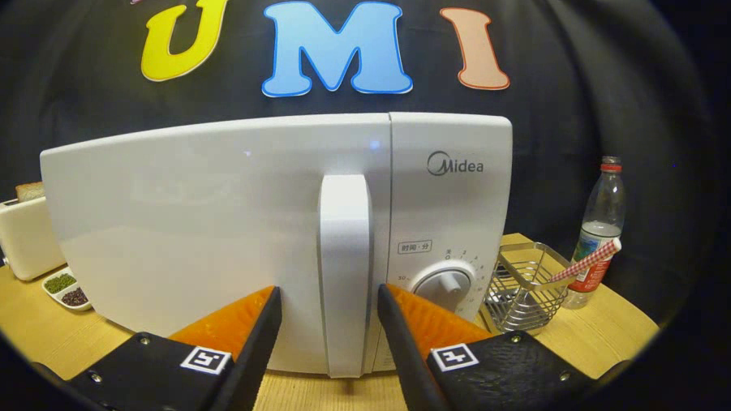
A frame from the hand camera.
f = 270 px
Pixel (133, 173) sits eleven centimetres from the camera.
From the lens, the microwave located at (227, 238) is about twelve centimetres away.
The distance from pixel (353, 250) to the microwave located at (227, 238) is seven centimetres.
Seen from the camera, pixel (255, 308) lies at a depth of eleven centimetres.
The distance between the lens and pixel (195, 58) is forty-four centimetres.
